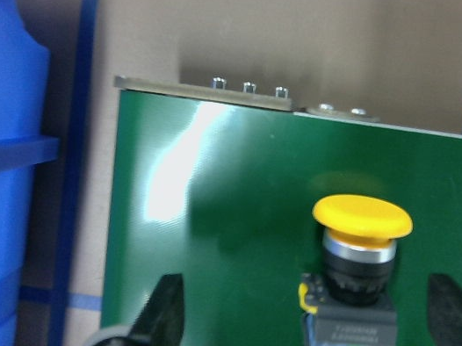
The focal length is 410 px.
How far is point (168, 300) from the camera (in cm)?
12.6
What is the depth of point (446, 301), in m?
0.129
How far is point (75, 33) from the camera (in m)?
0.246
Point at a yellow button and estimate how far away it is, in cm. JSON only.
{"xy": [360, 216], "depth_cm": 17.6}
